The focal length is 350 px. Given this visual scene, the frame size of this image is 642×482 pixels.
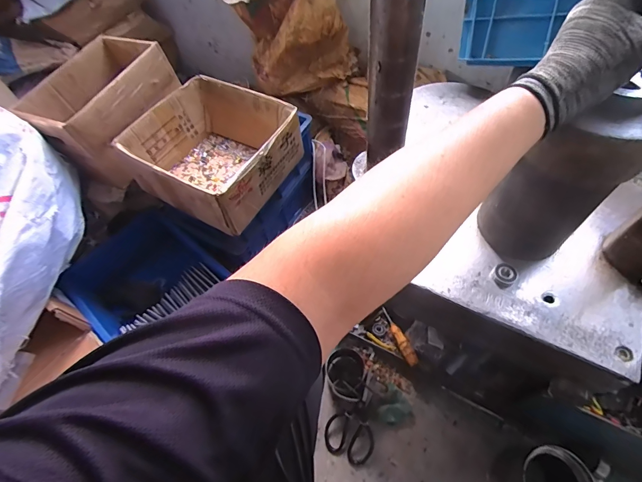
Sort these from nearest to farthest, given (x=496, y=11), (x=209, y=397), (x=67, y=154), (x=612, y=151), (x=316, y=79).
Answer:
(x=209, y=397) → (x=612, y=151) → (x=496, y=11) → (x=67, y=154) → (x=316, y=79)

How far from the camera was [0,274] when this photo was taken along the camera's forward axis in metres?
0.63

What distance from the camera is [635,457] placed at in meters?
0.65

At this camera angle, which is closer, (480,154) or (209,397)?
(209,397)

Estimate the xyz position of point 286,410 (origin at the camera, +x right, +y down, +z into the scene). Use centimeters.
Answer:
(-2.0, 10.1, 21.9)

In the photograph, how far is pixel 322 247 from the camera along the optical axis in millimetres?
225

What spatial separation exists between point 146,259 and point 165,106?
467mm

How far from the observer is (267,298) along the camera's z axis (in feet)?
0.72

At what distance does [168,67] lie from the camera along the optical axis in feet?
3.02

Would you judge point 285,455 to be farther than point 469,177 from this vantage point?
Yes

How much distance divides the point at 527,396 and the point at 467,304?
12.86 inches

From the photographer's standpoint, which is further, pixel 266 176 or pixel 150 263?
pixel 150 263

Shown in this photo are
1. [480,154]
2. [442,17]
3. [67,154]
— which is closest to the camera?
[480,154]

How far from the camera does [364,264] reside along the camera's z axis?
227mm

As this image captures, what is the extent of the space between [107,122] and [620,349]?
1.03 meters

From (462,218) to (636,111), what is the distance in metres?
0.22

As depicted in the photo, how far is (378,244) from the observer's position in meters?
0.23

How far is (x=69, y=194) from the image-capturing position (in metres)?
0.81

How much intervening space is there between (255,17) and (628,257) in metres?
1.12

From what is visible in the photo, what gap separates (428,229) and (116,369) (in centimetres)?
20.2

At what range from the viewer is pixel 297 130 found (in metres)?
0.82

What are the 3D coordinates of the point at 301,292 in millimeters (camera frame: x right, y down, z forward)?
(-11, 31, 221)

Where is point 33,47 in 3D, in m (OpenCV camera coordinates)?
(-0.939, -0.635, 1.170)
